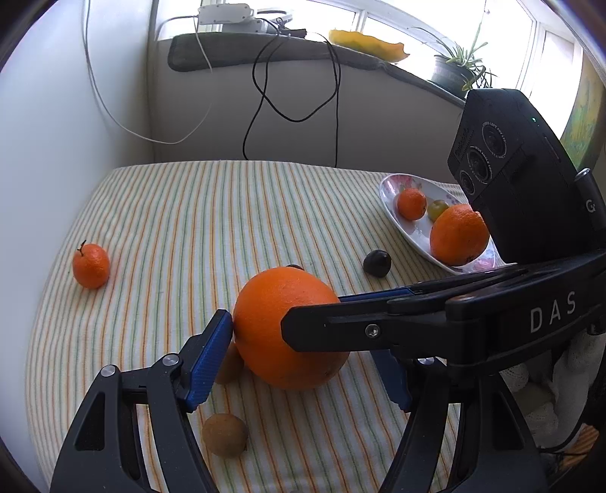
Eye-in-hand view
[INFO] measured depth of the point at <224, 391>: 0.118 metres
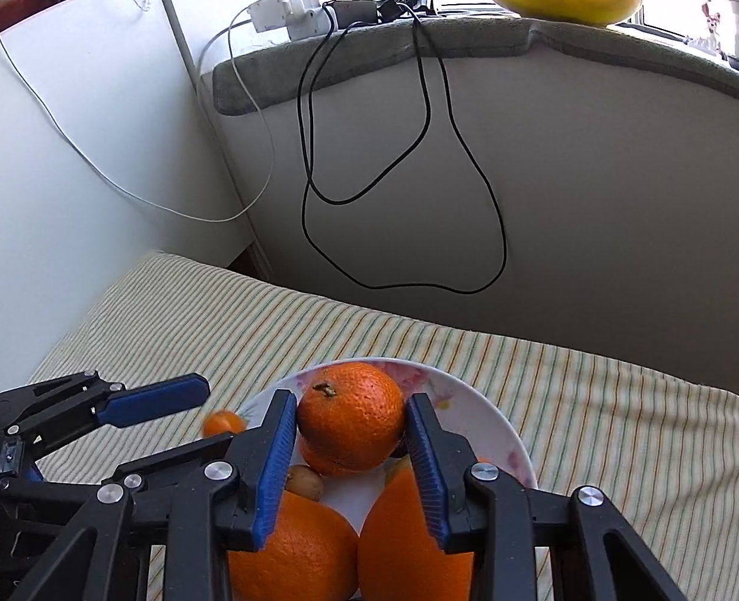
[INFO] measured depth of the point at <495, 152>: 0.333 metres
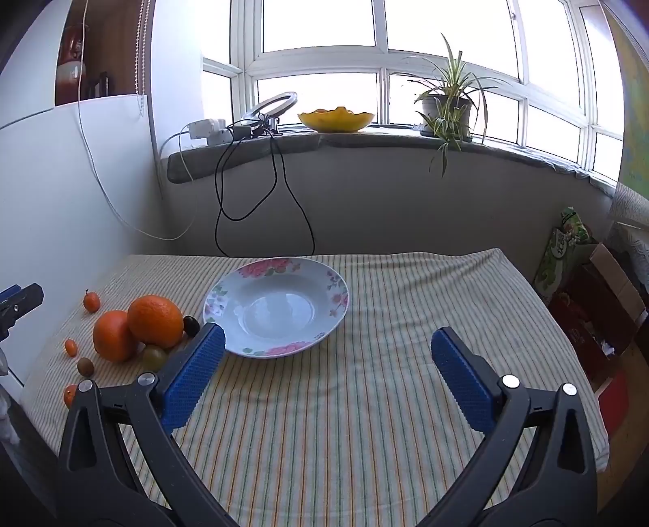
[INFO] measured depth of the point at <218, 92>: 0.903 metres
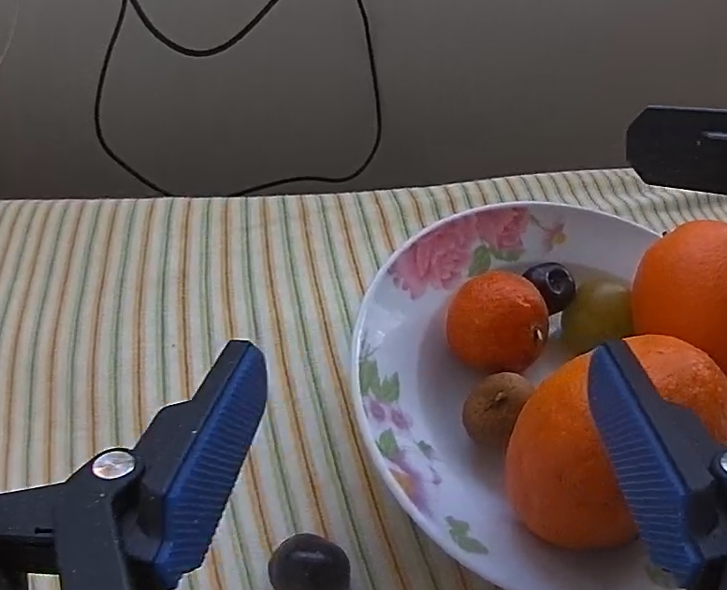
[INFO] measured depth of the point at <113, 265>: 0.240 metres
